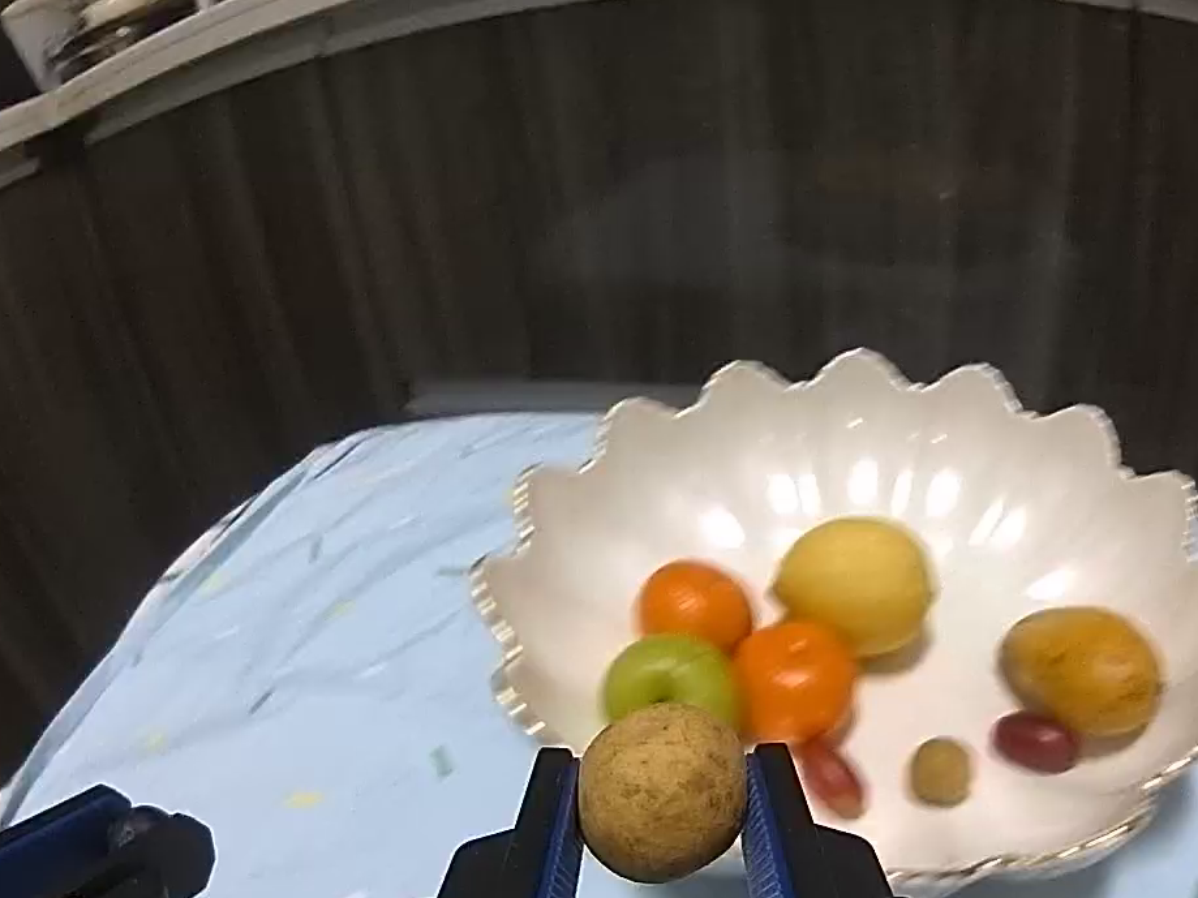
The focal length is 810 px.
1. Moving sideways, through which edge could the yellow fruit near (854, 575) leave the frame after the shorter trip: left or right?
right
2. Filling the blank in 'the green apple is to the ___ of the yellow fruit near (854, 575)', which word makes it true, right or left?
left
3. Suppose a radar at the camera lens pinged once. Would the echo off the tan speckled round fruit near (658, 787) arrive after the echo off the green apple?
no
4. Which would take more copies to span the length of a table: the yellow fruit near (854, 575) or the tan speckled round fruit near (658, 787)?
the tan speckled round fruit
